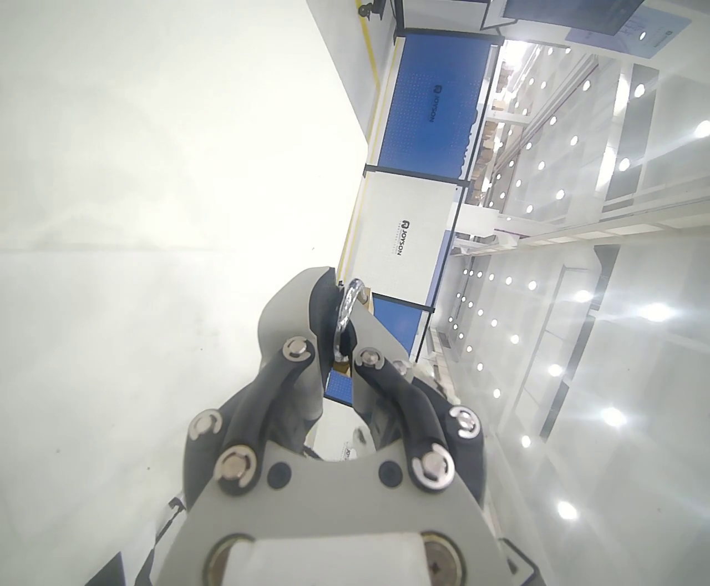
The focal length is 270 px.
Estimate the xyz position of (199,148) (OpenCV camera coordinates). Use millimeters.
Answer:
(-116, -117, 208)

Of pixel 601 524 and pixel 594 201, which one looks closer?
pixel 601 524

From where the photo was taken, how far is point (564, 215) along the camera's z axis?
433.0 centimetres

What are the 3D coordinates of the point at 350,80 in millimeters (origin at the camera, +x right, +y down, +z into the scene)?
(46, -1583, 1914)

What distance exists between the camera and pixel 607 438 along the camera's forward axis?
2.960 meters

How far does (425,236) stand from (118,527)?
304.2 cm

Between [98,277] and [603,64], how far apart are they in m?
6.243

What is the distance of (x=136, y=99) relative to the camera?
0.153m

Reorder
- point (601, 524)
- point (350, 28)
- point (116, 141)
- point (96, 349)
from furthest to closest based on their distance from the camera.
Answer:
point (601, 524) > point (350, 28) > point (96, 349) > point (116, 141)

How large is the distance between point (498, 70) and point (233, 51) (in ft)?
11.043

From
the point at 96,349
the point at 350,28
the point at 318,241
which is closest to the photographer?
the point at 96,349

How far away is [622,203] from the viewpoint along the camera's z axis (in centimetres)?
330.6

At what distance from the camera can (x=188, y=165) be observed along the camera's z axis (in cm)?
20.4

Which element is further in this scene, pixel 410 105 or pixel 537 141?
pixel 537 141

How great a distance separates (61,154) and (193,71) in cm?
11.1

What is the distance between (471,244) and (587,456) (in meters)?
4.662

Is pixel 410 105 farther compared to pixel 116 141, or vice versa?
pixel 410 105

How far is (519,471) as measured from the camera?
14.188 feet

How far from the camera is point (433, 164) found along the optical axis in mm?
2708

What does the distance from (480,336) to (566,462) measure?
10.791ft

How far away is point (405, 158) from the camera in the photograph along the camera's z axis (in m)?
2.775

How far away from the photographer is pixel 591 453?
3.135 meters

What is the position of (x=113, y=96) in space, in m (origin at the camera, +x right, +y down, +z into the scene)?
(-0.133, -0.114, 0.141)
